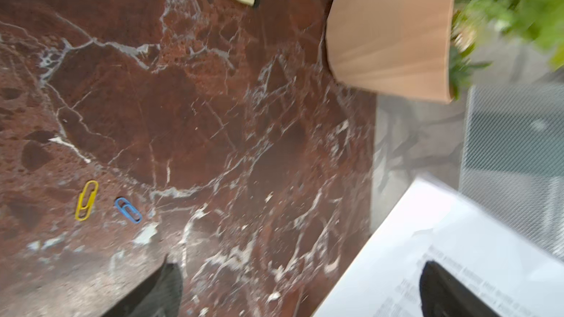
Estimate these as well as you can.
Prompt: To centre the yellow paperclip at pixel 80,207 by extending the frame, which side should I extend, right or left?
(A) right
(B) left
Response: B

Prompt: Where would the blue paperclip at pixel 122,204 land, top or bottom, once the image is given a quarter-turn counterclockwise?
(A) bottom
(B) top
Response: A

